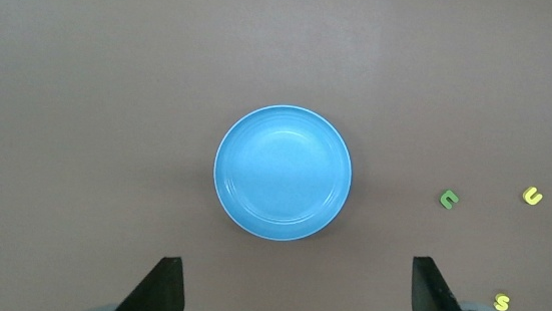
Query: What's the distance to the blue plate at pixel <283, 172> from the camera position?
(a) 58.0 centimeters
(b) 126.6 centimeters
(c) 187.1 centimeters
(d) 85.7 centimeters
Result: a
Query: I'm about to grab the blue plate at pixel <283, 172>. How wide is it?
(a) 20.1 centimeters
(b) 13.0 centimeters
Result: a
